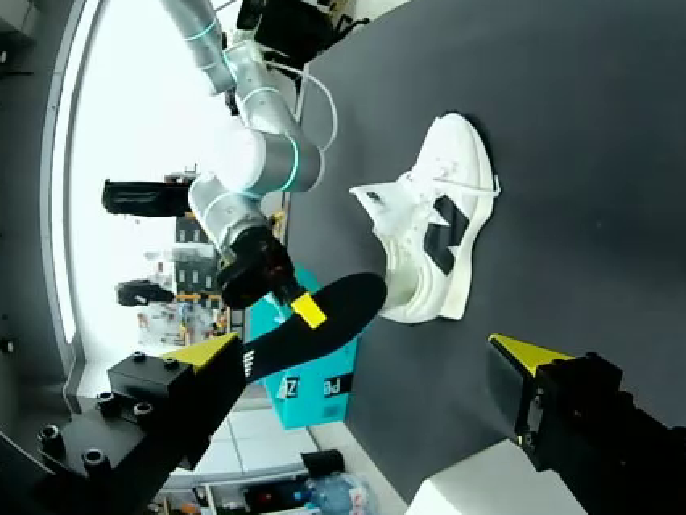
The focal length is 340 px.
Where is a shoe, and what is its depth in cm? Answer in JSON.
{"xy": [430, 213], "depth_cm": 41.3}
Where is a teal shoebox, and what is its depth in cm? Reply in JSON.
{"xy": [309, 393], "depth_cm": 66.5}
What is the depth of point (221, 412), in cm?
8.7
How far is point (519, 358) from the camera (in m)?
0.080
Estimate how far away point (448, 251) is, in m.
0.418
